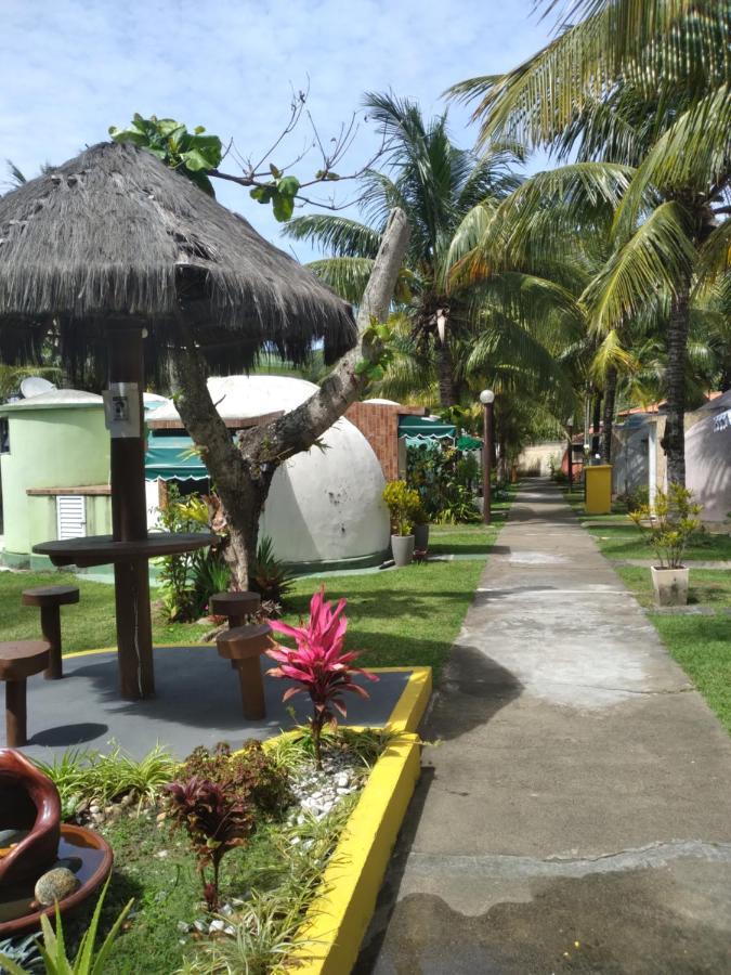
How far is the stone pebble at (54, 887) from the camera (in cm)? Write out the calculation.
Edge pixels: (34, 899), (76, 874)
Physical size ≈ 17.3 cm
Apparent size = √((76 - 34)² + (899 - 874)²) = 49 px
Focal length ≈ 800 px
Distance from the camera = focal length × physical size / apparent size = 800 × 17.3 / 49 = 282.4 cm
